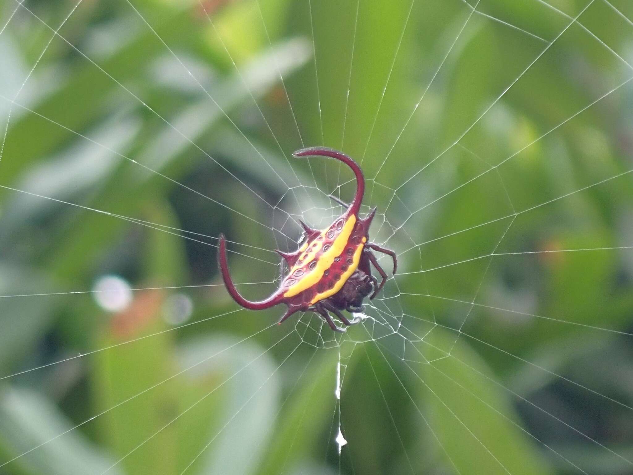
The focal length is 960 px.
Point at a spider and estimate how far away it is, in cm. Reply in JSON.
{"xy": [325, 262], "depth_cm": 7.3}
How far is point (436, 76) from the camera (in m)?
0.098
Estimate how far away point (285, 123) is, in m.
0.092
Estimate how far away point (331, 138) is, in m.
0.091
